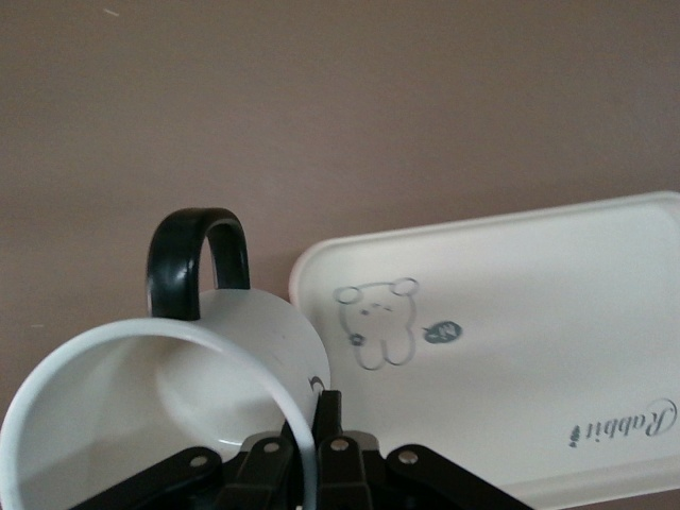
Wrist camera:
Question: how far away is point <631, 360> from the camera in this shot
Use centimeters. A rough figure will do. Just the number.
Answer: 31

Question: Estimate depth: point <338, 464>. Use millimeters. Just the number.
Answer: 108

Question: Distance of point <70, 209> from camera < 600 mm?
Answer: Yes

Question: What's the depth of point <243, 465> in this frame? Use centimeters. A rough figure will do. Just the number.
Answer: 11

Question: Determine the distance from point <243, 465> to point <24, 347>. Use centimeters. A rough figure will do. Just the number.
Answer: 27

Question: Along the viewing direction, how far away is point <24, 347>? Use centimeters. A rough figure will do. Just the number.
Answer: 29

